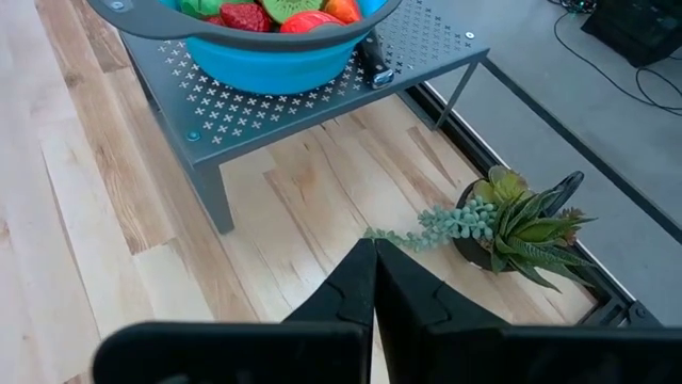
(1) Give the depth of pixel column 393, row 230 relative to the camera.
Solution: That's 39.3 cm.
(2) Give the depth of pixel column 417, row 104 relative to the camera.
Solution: That's 50.1 cm.
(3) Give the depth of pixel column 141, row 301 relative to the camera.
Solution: That's 31.9 cm.
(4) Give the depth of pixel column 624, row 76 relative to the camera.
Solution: That's 215.4 cm.
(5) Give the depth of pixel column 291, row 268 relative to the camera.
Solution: That's 35.6 cm.
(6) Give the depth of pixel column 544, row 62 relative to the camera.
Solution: That's 213.4 cm.
